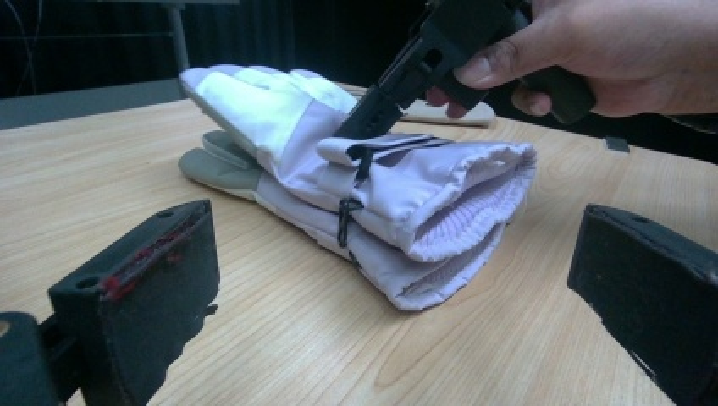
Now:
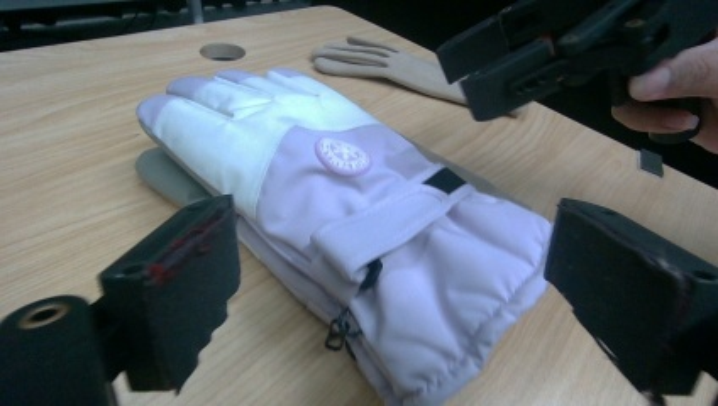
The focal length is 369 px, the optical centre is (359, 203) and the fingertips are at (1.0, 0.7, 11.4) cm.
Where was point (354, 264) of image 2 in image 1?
[349, 149]
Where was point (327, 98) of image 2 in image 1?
[337, 92]
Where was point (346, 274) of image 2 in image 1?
[342, 158]
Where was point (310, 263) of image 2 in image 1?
[316, 181]
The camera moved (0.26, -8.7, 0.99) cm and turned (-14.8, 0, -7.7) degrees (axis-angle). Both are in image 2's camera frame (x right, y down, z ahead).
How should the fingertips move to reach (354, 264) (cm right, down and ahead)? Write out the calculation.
Same point in image 1: (349, 149)
Lens distortion: small
With the camera's turn undone = (349, 149) rotated by (14.8, 0, 7.7) degrees = (363, 45)
Disparity in y = 45 - 264 = -219 px
Pixels from centre = 45 - 203 = -158 px
Depth = (focal length · move down - pixels from centre · move ahead) / disparity = (369 · (-8.7) - (-158) · 0.99) / (-219) = (-3210.3 - (-156.42)) / (-219) = -3053.88 / (-219) = 13.9 cm
Right of the camera = (x - centre x) · depth / focal length = (354 - 359) · 13.9 / 369 = -0.2 cm
Down from the camera = (y - centre y) · depth / focal length = (264 - 203) · 13.9 / 369 = 2.3 cm
From the fingertips = (right, down, depth) - fingertips = (-0.2, 2.3, 13.9) - (1.0, 0.7, 11.4) = (-1.2, 1.6, 2.5) cm
If I closed now, would that point be between the fingertips? no
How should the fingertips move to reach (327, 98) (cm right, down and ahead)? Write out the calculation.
Same point in image 1: (337, 92)
Lens distortion: small
With the camera's turn undone = (337, 92) rotated by (14.8, 0, 7.7) degrees = (358, -26)
Disparity in y = -26 - 98 = -124 px
Pixels from centre = -26 - 203 = -229 px
Depth = (focal length · move down - pixels from centre · move ahead) / disparity = (369 · (-8.7) - (-229) · 0.99) / (-124) = (-3210.3 - (-226.71)) / (-124) = -2983.59 / (-124) = 24.1 cm
Right of the camera = (x - centre x) · depth / focal length = (327 - 359) · 24.1 / 369 = -2.1 cm
Down from the camera = (y - centre y) · depth / focal length = (98 - 203) · 24.1 / 369 = -6.9 cm
From the fingertips = (right, down, depth) - fingertips = (-2.1, -6.9, 24.1) - (1.0, 0.7, 11.4) = (-3.1, -7.6, 12.7) cm
If I closed now, would that point be between the fingertips? no
